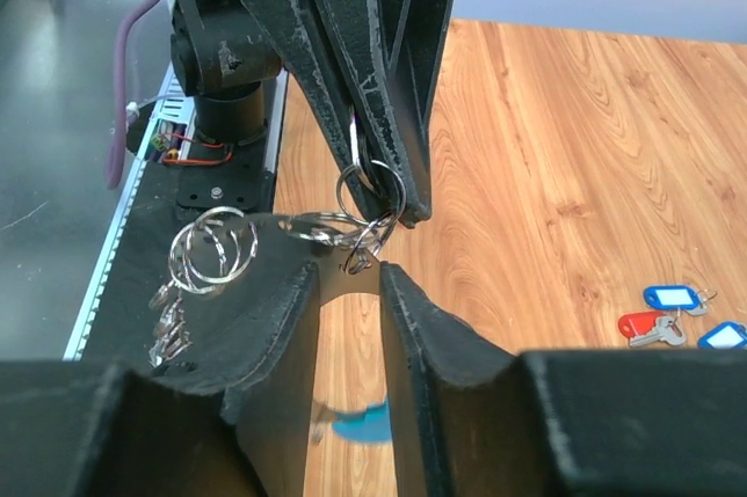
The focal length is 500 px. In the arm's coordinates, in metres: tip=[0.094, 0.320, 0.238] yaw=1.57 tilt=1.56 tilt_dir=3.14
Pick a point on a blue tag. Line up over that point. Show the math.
Blue tag: pixel (668, 298)
Going straight down, the gripper lands at: (334, 277)
Gap right in the picture ≈ 0.299 m
Gap up in the picture ≈ 0.133 m (measured in the arm's xy plane; from this camera angle, the point appears below the landing spot)
Picture right, in the arm's axes = (cos(yaw), sin(yaw)) = (cos(1.57), sin(1.57)) = (0.001, 1.000)
Picture up, in the arm's axes = (-sin(yaw), cos(yaw)) = (-1.000, 0.001)
Move = gap right · picture right + gap up · picture up = 0.299 · (0.001, 1.000) + 0.133 · (-1.000, 0.001) = (-0.133, 0.299) m
Goal = tip + move = (0.094, 0.320) + (-0.133, 0.299) = (-0.039, 0.619) m
Distance to move = √((-0.133)² + 0.299²) = 0.327 m
Lined up to begin with (within 0.02 m)? 0.327 ≥ 0.02, so no
